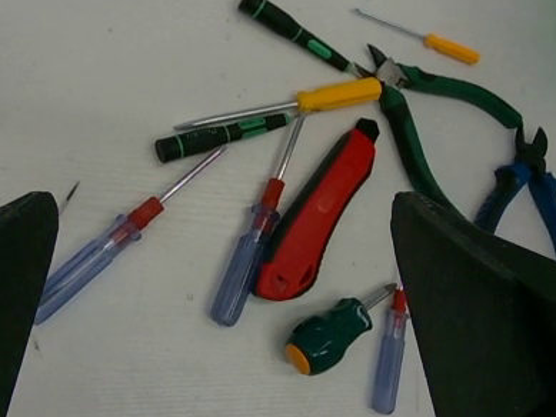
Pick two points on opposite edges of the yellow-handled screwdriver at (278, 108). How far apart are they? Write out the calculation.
True size ≈ 15.8 cm
Edges: (176, 130), (382, 86)
Size in the image = sqrt((382 - 176)^2 + (130 - 86)^2) = 211 px
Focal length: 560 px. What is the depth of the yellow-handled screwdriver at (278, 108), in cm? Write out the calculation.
Distance = focal length * true size / size in the image = 560 * 15.8 / 211 = 41.9 cm
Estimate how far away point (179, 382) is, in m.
0.349
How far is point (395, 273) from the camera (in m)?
0.409
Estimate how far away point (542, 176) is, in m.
0.450
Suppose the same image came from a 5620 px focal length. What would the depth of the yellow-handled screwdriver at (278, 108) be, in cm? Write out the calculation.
Distance = focal length * true size / size in the image = 5620 * 15.8 / 211 = 420.8 cm
